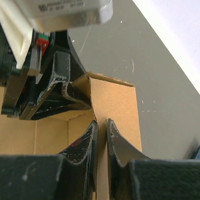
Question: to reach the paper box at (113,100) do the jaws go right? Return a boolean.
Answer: true

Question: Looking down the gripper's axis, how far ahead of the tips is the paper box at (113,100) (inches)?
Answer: 0.9

